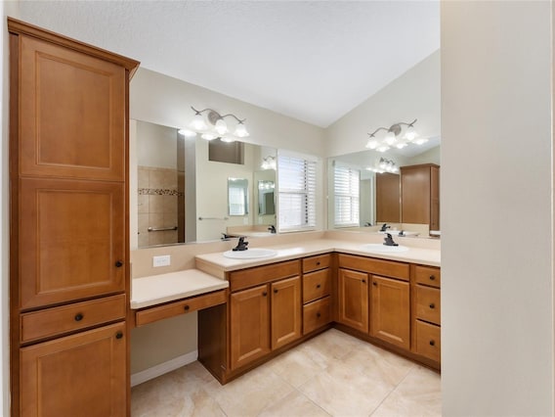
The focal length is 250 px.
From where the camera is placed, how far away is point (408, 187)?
268 centimetres

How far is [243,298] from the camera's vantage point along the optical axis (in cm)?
195

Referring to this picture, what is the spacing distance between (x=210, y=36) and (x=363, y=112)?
1879mm

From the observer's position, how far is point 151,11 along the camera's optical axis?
5.07 ft

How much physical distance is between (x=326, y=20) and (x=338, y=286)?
7.64 feet

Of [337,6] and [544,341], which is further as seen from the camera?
[337,6]

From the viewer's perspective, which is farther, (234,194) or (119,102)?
(234,194)

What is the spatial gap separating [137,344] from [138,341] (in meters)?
0.02

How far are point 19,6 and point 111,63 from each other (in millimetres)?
499

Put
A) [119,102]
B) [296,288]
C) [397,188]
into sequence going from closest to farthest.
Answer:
[119,102] → [296,288] → [397,188]

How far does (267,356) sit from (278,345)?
13 centimetres

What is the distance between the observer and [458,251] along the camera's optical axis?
764mm

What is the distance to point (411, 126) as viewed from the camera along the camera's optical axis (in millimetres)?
2526

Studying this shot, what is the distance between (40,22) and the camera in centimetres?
148

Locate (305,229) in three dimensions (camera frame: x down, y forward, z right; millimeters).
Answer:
(270, 3212, 371)

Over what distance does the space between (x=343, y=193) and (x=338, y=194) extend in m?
0.07

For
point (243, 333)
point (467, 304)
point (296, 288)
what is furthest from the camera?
point (296, 288)

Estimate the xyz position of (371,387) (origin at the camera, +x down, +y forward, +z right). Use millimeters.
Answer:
(1307, 1799, 697)

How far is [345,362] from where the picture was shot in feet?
6.82

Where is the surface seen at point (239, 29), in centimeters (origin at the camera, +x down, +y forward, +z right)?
(-125, 176, -26)

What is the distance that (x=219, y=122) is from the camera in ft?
7.74

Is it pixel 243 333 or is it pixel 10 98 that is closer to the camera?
pixel 10 98

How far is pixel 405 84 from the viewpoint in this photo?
254cm
